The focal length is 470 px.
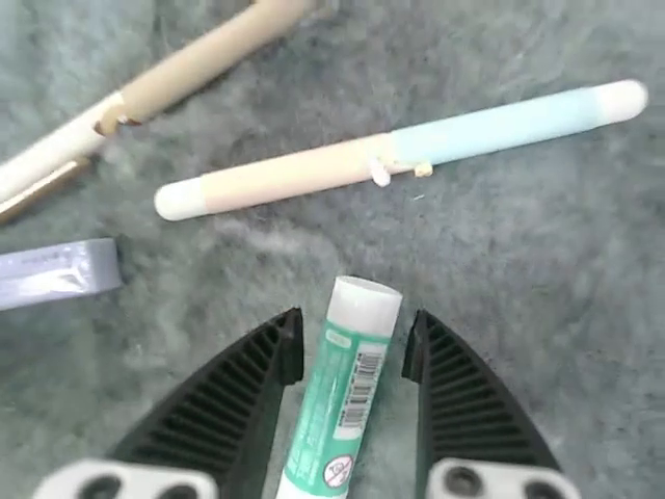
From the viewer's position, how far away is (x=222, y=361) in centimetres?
10.7

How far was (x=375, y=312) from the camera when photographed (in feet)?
0.419

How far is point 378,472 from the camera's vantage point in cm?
15.0

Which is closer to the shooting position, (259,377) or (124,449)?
(124,449)

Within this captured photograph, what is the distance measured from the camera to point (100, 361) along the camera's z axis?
0.152 m

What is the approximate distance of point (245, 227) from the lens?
0.147 m

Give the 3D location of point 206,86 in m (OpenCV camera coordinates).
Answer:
(-0.042, -0.051, 0.145)

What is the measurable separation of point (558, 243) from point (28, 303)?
16.3 cm

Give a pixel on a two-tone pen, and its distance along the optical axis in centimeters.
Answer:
(404, 145), 13.5 centimeters

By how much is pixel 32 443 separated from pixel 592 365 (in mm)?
182

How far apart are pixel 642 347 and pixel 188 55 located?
0.164 metres

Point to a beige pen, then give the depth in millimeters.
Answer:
(177, 69), 142 millimeters

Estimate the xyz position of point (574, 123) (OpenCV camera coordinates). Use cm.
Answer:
(6.6, -3.6, 13.4)

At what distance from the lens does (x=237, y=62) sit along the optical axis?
0.474ft

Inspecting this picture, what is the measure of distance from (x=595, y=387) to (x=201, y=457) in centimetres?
12.1

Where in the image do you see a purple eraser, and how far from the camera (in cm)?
(52,274), 14.2 cm

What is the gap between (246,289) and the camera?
149 mm

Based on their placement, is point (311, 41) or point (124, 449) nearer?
point (124, 449)

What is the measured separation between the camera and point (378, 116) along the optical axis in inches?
5.65

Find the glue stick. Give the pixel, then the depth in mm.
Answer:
(349, 400), 130 mm

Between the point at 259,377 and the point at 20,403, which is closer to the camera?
the point at 259,377
